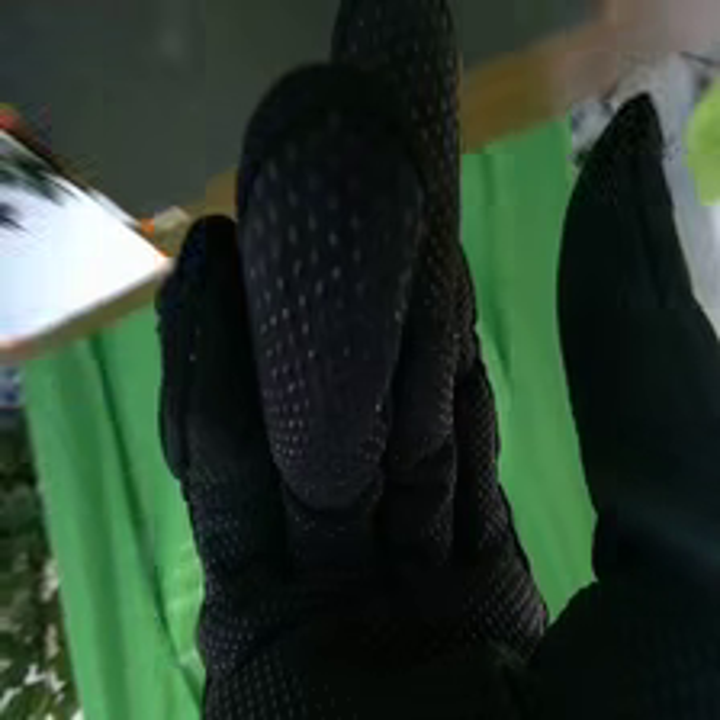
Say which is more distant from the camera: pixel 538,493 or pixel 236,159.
pixel 538,493
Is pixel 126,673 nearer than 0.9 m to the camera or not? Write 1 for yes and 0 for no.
0
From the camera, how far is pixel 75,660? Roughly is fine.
1.2 m
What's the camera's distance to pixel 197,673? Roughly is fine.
1.2 m
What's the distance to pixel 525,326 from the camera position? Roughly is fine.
1.2 m
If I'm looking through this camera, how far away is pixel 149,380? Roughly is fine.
1.3 m
